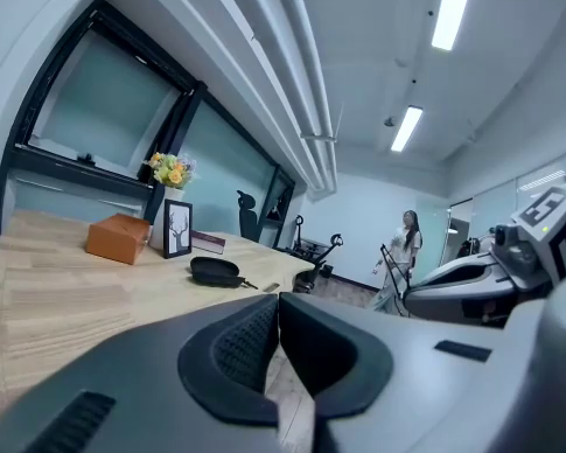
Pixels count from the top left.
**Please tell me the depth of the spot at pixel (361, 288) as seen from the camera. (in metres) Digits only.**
3.81

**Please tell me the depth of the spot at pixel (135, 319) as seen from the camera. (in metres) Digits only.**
0.24

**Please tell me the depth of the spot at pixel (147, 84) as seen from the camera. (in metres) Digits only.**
0.75

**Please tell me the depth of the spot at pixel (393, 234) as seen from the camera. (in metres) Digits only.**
3.69

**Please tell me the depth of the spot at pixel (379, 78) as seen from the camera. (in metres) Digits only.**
1.83

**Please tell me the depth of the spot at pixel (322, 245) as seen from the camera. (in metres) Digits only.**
3.64

